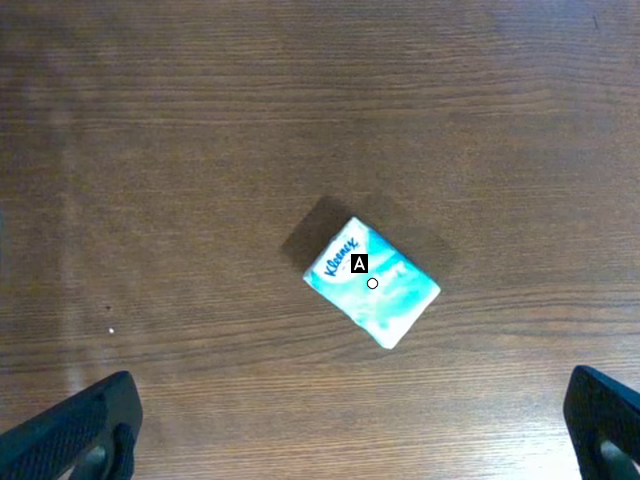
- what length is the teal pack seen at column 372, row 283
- around 7.2 cm
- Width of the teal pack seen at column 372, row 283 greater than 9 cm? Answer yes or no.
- no
